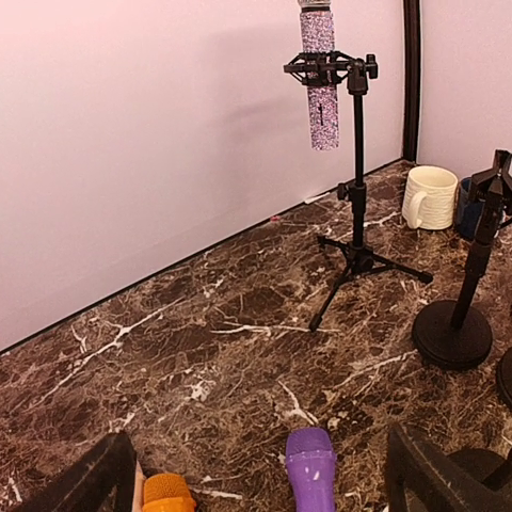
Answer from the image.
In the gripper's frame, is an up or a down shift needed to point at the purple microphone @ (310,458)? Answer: The gripper should go down.
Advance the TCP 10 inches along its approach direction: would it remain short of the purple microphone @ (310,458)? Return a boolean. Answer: False
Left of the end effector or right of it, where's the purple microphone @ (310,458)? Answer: It's right for the purple microphone @ (310,458).
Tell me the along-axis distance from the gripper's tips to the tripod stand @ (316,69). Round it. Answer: 38 centimeters forward.
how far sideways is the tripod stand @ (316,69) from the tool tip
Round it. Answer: 7 centimeters right.
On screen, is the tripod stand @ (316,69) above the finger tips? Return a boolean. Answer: True.
